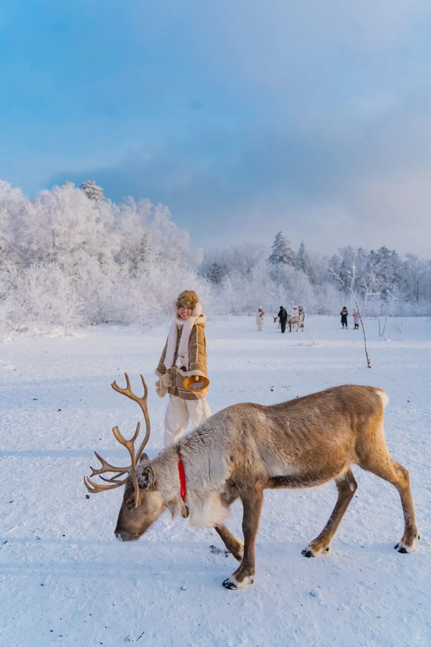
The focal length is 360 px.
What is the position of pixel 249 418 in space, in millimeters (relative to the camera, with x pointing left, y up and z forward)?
(-271, -753, 2900)

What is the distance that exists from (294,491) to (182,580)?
5.68ft

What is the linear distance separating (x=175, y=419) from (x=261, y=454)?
1.98 m

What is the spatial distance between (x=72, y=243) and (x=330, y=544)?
36.7 m

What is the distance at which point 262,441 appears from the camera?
2809mm

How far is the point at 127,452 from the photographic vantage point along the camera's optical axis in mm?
5164

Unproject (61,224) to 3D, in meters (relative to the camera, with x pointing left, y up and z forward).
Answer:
(14.61, 9.38, 34.66)

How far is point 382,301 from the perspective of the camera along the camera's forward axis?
4847cm

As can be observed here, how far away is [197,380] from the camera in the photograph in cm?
409

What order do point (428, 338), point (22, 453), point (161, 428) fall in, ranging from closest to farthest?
point (22, 453)
point (161, 428)
point (428, 338)

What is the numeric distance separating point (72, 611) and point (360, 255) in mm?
76962

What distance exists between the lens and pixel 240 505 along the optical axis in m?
3.86

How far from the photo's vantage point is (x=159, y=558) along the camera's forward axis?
118 inches

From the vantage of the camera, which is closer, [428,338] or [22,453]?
[22,453]

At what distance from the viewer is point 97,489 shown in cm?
263

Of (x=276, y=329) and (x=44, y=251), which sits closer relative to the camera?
(x=276, y=329)

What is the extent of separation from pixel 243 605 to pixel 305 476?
3.15 feet

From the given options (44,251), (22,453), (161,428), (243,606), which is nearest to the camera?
(243,606)

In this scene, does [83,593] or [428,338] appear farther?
[428,338]

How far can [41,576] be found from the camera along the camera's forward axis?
9.20 feet

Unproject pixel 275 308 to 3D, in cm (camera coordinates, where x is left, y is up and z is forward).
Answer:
(-869, 209, 5244)

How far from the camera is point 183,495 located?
270 centimetres

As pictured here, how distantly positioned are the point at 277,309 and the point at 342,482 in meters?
49.8
